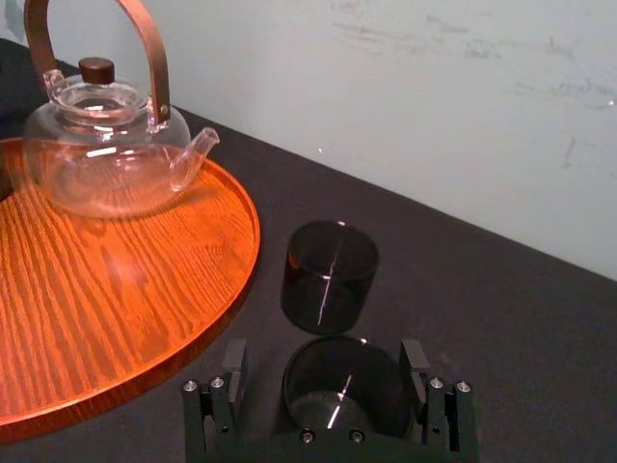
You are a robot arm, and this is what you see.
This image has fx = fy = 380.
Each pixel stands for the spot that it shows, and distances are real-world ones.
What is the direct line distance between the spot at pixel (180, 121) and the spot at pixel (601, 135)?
39.3 cm
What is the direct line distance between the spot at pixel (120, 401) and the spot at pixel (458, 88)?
39.4 cm
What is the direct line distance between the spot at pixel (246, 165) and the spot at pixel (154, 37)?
19.4 cm
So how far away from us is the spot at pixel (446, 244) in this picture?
39.1 cm
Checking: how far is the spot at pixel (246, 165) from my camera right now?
46.2 cm
